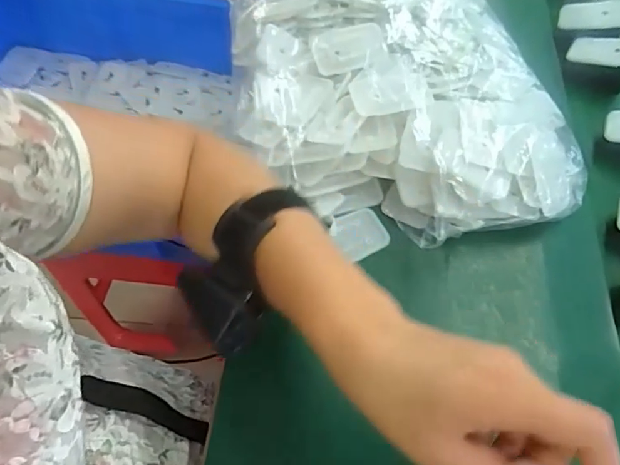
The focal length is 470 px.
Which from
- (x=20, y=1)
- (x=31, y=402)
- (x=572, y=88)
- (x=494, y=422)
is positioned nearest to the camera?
(x=494, y=422)

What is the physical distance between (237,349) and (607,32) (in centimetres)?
48.6

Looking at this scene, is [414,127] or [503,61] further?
[503,61]

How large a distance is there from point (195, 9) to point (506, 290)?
2.060 feet

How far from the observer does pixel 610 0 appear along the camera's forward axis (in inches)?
18.67

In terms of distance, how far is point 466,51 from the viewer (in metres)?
0.417

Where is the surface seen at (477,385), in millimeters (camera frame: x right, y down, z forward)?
(73, 66, 195)

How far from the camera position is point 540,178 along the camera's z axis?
0.361 m

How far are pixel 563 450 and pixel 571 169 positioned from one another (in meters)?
0.249

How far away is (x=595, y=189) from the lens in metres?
0.415

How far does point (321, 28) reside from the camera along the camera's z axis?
46.1 cm

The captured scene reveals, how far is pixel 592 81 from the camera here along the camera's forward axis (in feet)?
1.511

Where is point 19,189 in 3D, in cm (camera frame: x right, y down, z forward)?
(-12.6, -1.9, 22.3)

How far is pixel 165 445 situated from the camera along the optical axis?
1.255ft

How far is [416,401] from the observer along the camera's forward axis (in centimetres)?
19.8

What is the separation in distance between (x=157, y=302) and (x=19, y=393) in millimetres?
954

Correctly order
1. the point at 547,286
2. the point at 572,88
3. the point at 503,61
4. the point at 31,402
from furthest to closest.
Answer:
the point at 572,88 → the point at 503,61 → the point at 547,286 → the point at 31,402

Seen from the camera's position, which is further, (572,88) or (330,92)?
(572,88)

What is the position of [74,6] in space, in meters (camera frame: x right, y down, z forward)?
(-0.354, -0.349, 0.767)

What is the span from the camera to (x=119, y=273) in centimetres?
73.8

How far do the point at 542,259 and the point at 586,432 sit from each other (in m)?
0.222

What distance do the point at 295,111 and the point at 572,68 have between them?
0.298 meters
